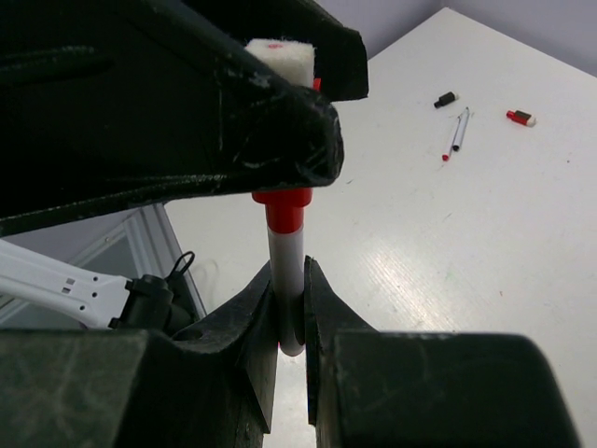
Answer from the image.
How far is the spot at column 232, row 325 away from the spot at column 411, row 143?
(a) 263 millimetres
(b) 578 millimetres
b
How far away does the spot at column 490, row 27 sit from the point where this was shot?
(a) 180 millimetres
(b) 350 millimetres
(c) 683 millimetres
c
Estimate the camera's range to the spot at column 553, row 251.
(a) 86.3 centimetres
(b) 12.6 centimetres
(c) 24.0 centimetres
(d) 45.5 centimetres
d
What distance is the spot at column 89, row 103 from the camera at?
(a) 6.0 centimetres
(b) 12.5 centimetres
a
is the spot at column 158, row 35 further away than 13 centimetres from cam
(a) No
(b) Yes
a
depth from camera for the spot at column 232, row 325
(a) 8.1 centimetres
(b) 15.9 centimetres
a
